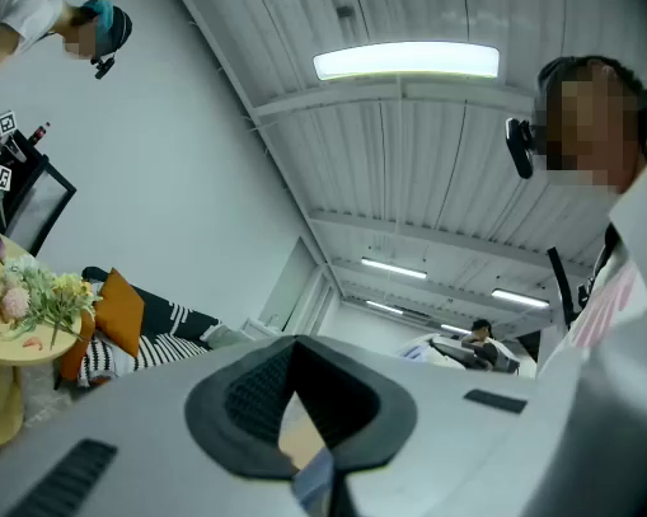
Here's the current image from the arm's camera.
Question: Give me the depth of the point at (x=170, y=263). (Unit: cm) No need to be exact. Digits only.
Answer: 83

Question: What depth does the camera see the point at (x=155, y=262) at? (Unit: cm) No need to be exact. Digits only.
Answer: 75

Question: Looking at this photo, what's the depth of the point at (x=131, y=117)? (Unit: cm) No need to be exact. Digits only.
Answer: 47

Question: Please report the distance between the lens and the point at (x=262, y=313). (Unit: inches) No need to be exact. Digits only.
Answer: 64

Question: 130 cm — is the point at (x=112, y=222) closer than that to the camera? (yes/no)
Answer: yes

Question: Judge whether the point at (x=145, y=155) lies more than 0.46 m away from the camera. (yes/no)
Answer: yes

